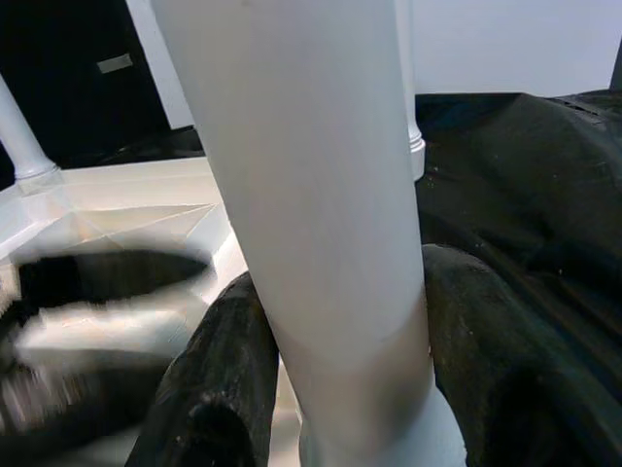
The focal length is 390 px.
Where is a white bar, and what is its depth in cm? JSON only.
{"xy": [293, 82], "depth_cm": 5.5}
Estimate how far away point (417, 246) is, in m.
0.07
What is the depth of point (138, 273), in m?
0.14
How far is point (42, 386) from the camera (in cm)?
9.8
